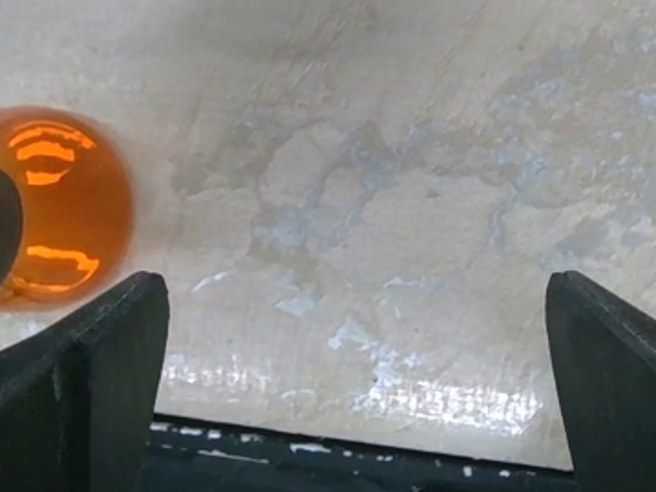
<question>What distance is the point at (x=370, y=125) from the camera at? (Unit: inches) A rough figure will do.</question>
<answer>roughly 13 in</answer>
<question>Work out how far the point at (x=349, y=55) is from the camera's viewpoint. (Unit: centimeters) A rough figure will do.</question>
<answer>roughly 33 cm</answer>
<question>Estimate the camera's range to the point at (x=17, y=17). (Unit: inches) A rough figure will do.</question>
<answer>roughly 14 in</answer>
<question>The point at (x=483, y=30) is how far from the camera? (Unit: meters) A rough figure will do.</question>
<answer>roughly 0.32 m</answer>
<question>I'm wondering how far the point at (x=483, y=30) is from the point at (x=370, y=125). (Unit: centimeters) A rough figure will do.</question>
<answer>roughly 6 cm</answer>
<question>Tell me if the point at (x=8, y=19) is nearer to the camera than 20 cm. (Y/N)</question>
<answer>N</answer>
